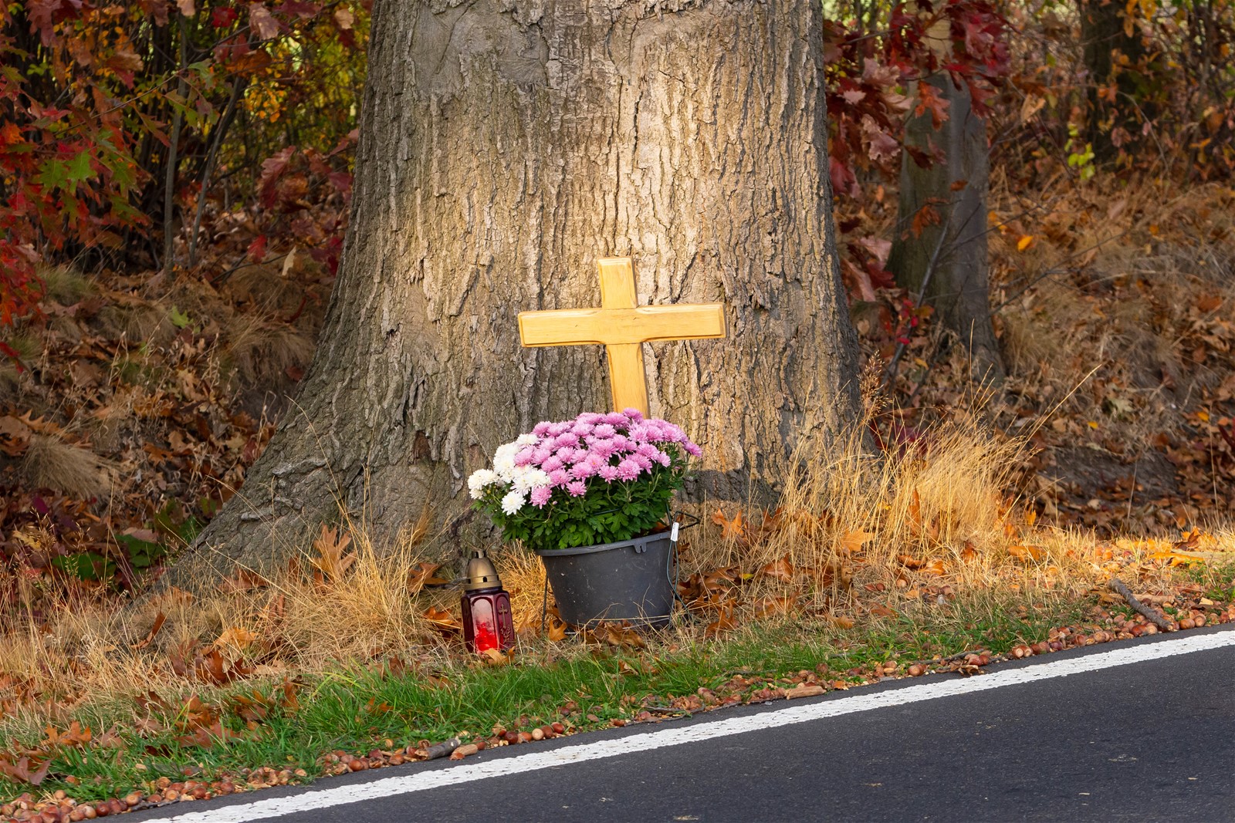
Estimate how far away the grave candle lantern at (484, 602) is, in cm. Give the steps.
Endpoints: (480, 551), (490, 649)
Real size ≈ 32.7 cm
Size in the image = sqrt((490 - 480)^2 + (649 - 551)^2) = 99 px
Focal length ≈ 2720 px
Distance = focal length * real size / size in the image = 2720 * 32.7 / 99 = 898.4 cm
